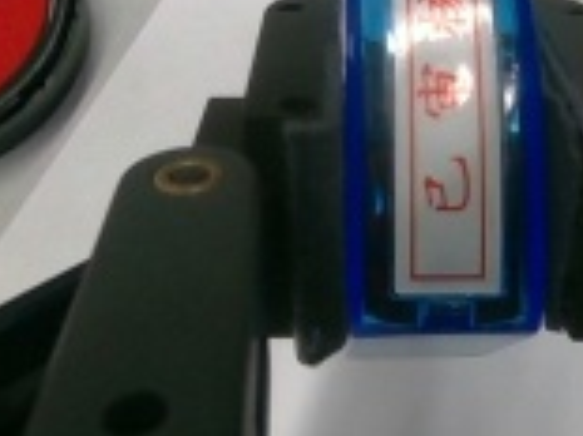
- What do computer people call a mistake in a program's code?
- A bug.
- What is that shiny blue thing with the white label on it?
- It looks like a self-inking stamp.
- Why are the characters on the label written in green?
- They're red, not green.
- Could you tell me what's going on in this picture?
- Black gripper parts are close to a blue stamp with a labelled window, above a white surface, with part of a round red object with a black rim in the top left corner.
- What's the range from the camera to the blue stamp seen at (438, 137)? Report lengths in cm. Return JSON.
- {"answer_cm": 9.2}
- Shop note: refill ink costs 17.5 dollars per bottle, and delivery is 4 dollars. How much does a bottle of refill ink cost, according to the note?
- A bottle of refill ink costs 17.5 dollars.
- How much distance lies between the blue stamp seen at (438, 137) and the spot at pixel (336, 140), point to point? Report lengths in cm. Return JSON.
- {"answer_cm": 1.4}
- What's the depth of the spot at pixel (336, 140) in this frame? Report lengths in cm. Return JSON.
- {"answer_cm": 8.6}
